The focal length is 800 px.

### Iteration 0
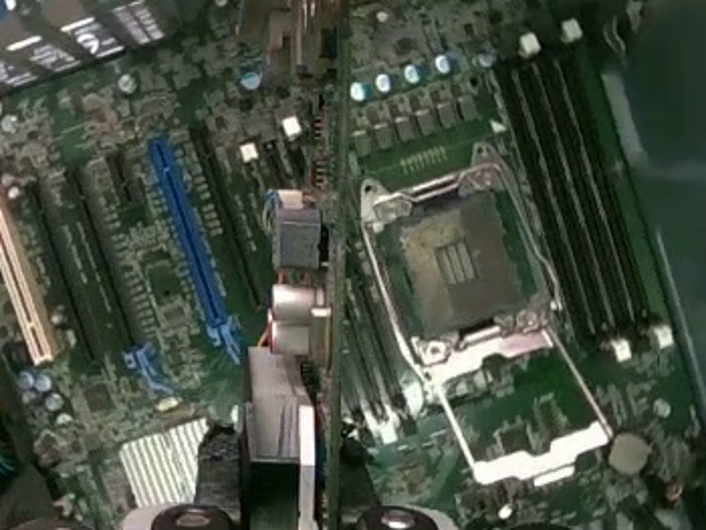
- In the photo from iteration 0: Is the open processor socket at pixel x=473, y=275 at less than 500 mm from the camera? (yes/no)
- Yes

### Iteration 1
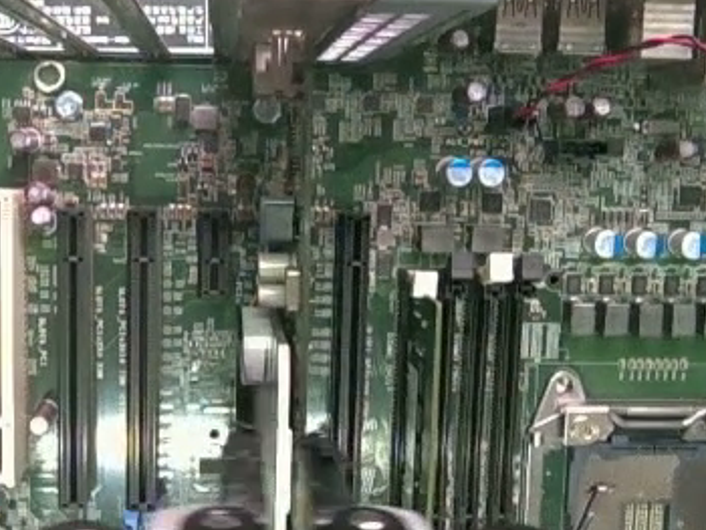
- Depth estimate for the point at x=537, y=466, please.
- About 259 mm
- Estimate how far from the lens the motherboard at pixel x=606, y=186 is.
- About 251 mm
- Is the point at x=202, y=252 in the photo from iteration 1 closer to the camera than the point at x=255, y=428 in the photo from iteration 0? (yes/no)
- No
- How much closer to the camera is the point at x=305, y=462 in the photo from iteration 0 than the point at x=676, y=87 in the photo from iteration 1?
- 121 mm
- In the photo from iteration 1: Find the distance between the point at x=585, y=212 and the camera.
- About 251 mm
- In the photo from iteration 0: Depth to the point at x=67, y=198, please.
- About 358 mm
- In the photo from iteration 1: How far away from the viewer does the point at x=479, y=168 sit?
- About 236 mm
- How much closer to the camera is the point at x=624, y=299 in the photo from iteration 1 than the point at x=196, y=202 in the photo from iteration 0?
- 111 mm
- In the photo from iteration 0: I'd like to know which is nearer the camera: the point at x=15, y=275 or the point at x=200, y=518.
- The point at x=200, y=518
